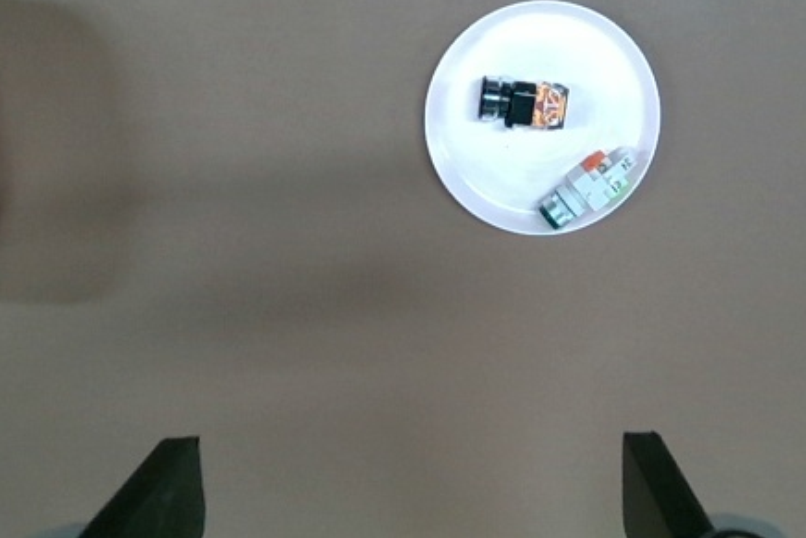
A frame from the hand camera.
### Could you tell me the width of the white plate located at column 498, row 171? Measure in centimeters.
Just about 18.4 centimeters.

